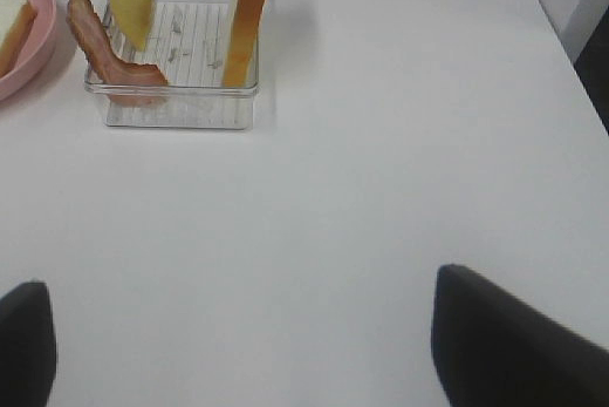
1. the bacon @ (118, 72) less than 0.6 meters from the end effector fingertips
Yes.
